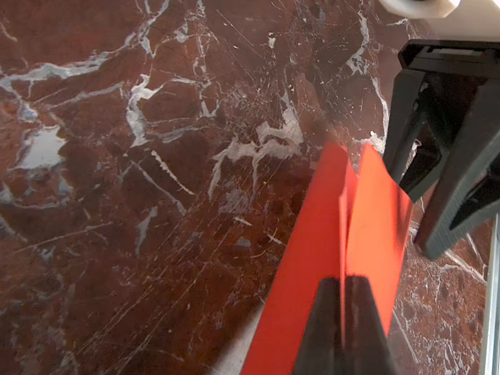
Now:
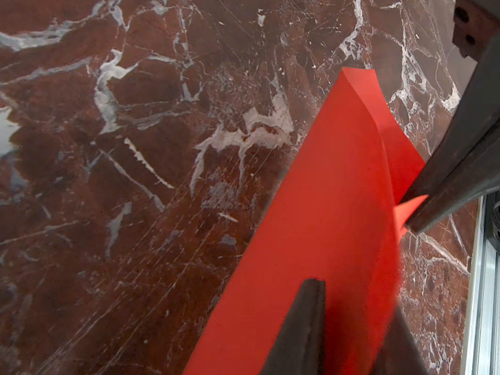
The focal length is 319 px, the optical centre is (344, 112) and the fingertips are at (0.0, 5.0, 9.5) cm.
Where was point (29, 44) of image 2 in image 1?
[73, 73]
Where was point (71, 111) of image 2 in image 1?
[107, 128]
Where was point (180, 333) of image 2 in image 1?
[200, 325]
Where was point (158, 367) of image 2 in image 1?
[181, 354]
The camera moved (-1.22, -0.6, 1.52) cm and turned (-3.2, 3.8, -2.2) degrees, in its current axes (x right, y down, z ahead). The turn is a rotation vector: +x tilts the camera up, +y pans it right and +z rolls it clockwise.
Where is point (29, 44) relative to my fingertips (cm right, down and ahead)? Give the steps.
Same point in image 1: (73, 73)
Lens distortion: small
Corrected for the turn = (73, 73) rotated by (3.2, -3.8, 2.2) degrees = (34, 40)
Disparity in x = 34 - 29 = 5 px, too small to triangulate
Estimated depth ≈ 14.2 cm
Right of the camera ≈ -14.1 cm
Down from the camera ≈ -2.8 cm
From the fingertips = (right, down, depth) - fingertips = (-14.1, -2.8, 14.2) - (0.0, 5.0, 9.5) = (-14.1, -7.8, 4.7) cm
Would the fingertips close on that exact spot? no
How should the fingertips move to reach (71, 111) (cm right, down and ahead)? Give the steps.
Same point in image 1: (107, 128)
Lens distortion: small, but non-square pixels can throw off triangulation
Estimated depth ≈ 14.5 cm
Right of the camera = (x - centre x) * depth / focal length = (71 - 344) * 14.5 / 319 = -12.4 cm
Down from the camera = (y - centre y) * depth / focal length = (111 - 112) * 14.5 / 319 = 0.0 cm
From the fingertips = (right, down, depth) - fingertips = (-12.4, 0.0, 14.5) - (0.0, 5.0, 9.5) = (-12.4, -5.0, 5.0) cm
Would the fingertips close on that exact spot? no
